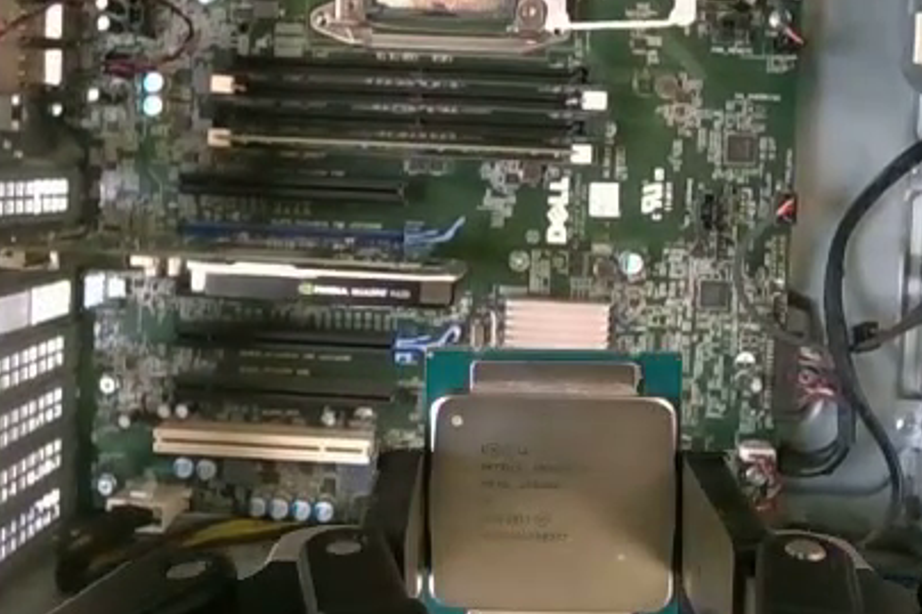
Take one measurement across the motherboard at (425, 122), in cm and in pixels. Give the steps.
Actual size ≈ 29.4 cm
Edges: (62, 113), (792, 133)
Size in pixels = √((792 − 62)² + (133 − 113)²) = 730 px
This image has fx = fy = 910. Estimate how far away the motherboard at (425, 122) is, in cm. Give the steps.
Distance from the camera = focal length × actual size / size in pixels = 910 × 29.4 / 730 = 36.6 cm
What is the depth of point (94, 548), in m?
0.311
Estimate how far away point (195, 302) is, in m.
0.366
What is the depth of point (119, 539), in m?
0.321
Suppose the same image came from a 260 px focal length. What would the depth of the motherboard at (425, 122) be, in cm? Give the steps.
Distance from the camera = focal length × actual size / size in pixels = 260 × 29.4 / 730 = 10.5 cm
